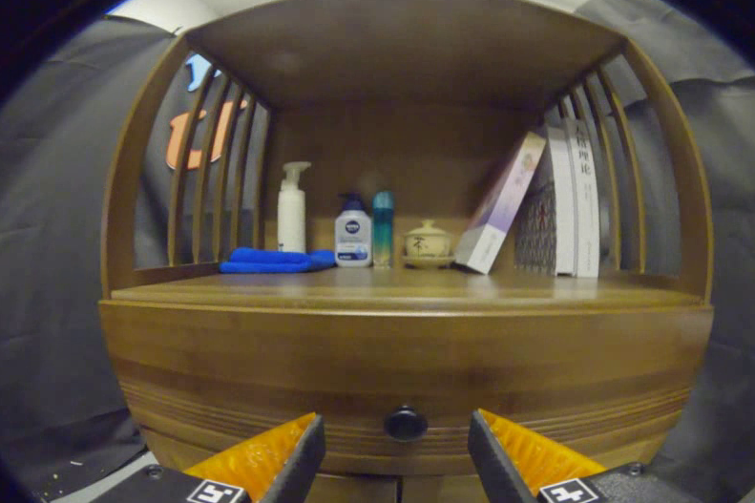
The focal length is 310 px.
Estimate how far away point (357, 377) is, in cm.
18.5
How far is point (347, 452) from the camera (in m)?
0.193
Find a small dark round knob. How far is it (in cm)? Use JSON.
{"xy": [406, 422], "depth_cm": 17.6}
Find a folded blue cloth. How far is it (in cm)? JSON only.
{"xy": [277, 260], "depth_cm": 38.9}
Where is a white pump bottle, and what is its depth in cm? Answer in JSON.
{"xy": [292, 207], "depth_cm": 44.3}
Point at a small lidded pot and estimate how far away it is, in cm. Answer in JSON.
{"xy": [428, 243], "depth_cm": 44.3}
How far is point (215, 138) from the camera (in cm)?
31.6
